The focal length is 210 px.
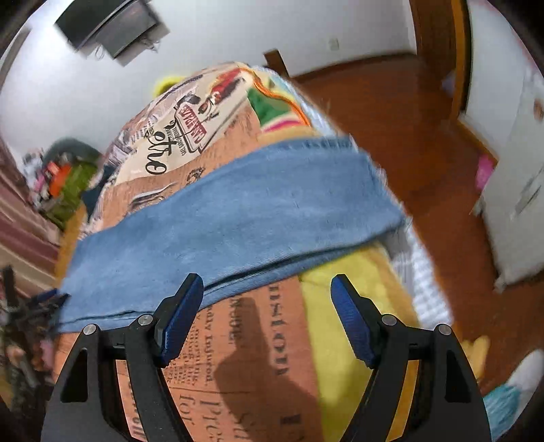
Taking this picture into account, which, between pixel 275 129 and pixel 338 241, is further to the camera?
pixel 275 129

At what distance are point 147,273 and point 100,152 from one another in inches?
72.16

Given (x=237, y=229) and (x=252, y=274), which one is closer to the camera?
(x=252, y=274)

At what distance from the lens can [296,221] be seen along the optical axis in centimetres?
19.3

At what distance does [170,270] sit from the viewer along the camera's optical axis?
208mm

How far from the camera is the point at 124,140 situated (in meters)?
0.65

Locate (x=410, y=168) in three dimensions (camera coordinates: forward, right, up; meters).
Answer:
(0.742, 0.645, 0.255)

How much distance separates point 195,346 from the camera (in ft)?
0.51

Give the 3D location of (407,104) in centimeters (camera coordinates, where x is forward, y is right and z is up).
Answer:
(90.5, 87.4, 74.2)

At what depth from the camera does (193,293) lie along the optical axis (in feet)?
0.31

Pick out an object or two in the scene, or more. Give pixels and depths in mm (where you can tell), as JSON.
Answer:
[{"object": "printed sheet", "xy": [258, 340], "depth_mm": 147}, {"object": "pants", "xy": [238, 218], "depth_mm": 208}, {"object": "white cabinet", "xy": [513, 177]}, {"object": "yellow blanket", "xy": [327, 323], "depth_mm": 143}]

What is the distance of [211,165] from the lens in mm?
358

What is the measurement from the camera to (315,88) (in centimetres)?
125.8

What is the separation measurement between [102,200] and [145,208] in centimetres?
24.7

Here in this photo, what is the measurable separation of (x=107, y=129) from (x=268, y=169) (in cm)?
174.8

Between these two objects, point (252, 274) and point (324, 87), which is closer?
point (252, 274)

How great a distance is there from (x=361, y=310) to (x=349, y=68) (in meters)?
1.92

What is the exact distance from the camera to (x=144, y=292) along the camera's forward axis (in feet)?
0.67
